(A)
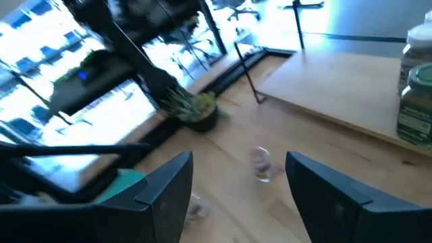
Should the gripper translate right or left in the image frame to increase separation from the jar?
Left

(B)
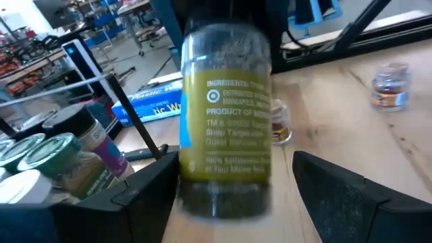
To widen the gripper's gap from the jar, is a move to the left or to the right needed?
Left

